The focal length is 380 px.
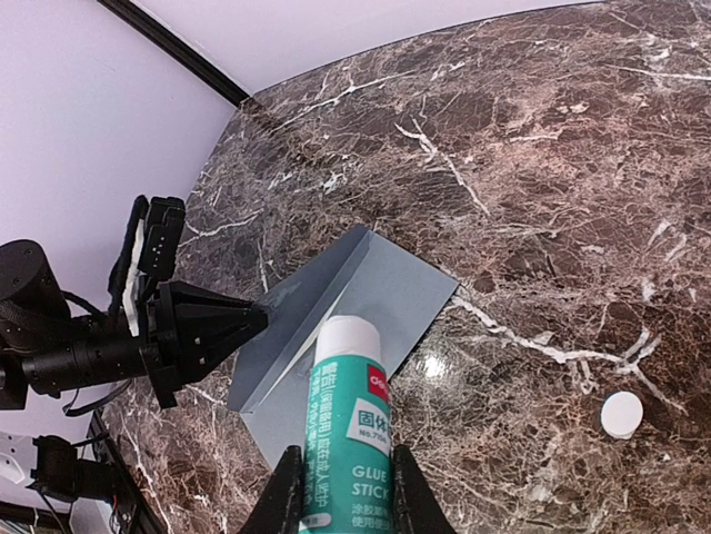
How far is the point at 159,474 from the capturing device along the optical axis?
399 millimetres

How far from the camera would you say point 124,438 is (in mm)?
488

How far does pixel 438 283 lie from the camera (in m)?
0.28

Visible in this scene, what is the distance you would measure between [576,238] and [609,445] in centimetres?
13.5

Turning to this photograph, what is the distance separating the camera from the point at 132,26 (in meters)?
0.58

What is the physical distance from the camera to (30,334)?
0.609ft

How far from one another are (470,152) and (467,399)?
206 millimetres

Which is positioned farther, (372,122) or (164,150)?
(164,150)

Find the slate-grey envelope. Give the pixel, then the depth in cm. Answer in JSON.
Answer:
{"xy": [393, 294], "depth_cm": 30.1}

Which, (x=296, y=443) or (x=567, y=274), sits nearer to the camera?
(x=567, y=274)

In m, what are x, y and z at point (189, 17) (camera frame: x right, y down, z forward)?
(-0.293, -0.469, 0.567)

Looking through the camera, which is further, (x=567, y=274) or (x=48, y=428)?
(x=48, y=428)

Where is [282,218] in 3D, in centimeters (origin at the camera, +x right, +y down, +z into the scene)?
(-7.4, -5.8, 44.4)

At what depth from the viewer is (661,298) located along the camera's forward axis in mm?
174

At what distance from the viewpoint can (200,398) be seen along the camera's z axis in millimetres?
404

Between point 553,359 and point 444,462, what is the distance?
95 millimetres

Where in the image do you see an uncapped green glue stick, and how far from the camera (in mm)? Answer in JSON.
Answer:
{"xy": [350, 435], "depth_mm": 85}

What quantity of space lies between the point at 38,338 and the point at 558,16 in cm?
55.1

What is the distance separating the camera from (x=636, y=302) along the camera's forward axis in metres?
0.18
